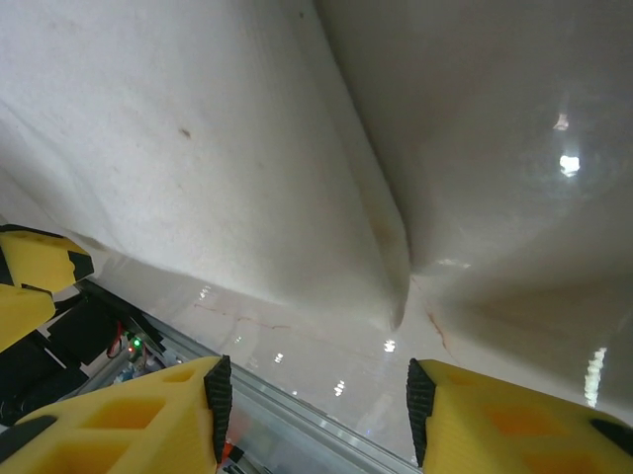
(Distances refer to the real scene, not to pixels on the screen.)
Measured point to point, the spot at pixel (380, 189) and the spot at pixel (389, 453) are 18 cm apart.
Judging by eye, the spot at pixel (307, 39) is 6 cm from the camera.
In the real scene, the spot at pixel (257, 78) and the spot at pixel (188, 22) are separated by 2 cm, point to point.
